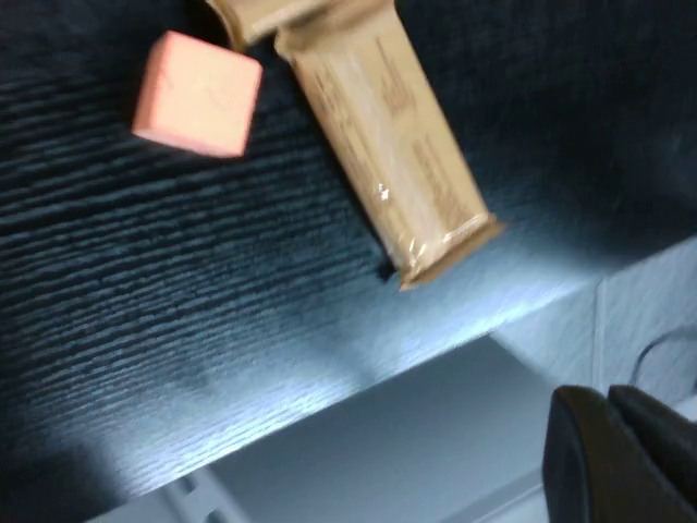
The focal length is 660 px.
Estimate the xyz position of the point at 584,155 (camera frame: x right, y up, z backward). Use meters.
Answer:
(0.136, 0.065, -0.376)

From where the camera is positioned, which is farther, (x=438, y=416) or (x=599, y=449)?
(x=438, y=416)

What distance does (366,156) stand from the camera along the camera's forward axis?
29.8cm

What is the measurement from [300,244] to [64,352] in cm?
10.8

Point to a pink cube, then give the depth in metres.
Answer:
(195, 94), 0.244 metres

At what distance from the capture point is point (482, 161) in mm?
346

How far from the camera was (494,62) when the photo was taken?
13.64 inches

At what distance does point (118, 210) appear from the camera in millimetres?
266

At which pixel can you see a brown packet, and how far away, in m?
[392,162], 0.305 m

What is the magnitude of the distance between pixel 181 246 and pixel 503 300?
6.96 inches

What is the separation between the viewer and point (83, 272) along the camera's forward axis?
262 millimetres

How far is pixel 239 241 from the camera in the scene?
28.9 cm

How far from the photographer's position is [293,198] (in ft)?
0.982

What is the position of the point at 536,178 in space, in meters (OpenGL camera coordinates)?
(0.105, 0.050, -0.362)

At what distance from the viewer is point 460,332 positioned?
34.8 centimetres

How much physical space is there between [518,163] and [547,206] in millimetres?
30

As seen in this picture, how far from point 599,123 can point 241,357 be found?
245mm

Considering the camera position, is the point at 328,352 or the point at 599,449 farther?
the point at 328,352

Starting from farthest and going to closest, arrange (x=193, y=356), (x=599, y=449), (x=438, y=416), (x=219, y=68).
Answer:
1. (x=438, y=416)
2. (x=193, y=356)
3. (x=219, y=68)
4. (x=599, y=449)
